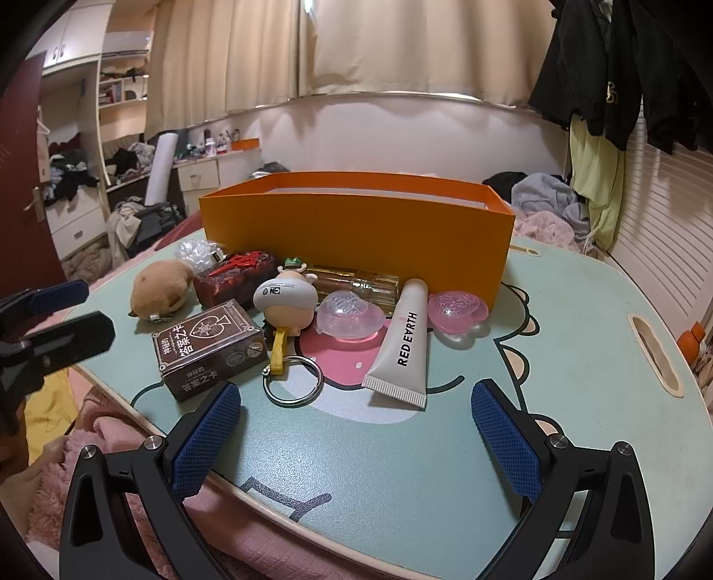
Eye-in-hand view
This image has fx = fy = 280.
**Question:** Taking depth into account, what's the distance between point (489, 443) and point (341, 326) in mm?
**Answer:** 96 mm

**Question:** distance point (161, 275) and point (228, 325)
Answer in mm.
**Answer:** 85 mm

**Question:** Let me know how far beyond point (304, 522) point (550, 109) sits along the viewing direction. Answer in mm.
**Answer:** 684 mm

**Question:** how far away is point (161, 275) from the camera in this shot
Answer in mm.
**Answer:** 158 mm

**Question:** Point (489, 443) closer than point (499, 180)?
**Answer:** yes

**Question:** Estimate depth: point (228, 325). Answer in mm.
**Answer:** 129 mm

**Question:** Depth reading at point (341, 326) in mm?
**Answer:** 150 mm

